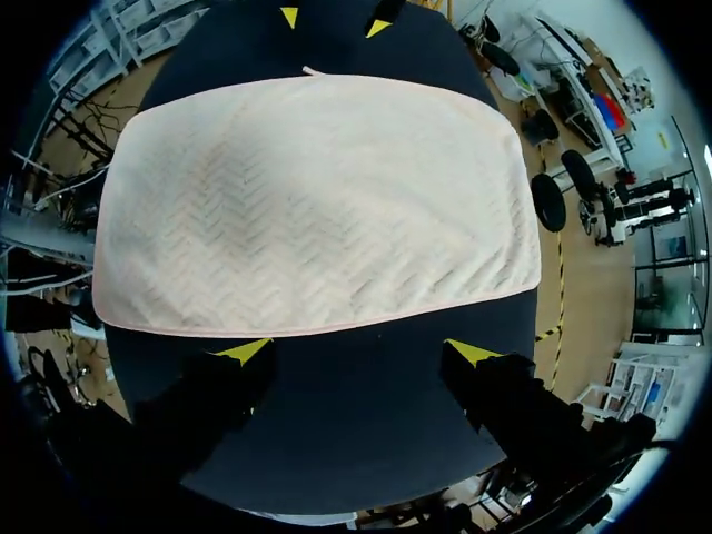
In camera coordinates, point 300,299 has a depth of 237mm.
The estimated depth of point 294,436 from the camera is 222mm.
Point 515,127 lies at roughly 1191mm from the camera.
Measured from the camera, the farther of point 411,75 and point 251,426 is point 411,75.
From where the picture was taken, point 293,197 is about 247mm away.
